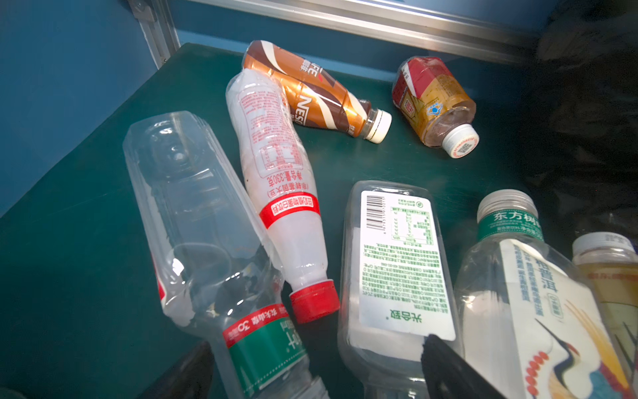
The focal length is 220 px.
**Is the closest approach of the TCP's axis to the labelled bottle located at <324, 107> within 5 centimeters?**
No

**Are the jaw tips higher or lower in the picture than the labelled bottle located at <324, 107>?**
Lower

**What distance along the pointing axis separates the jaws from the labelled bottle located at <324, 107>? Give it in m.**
0.193 meters

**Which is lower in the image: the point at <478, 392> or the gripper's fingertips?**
The point at <478, 392>

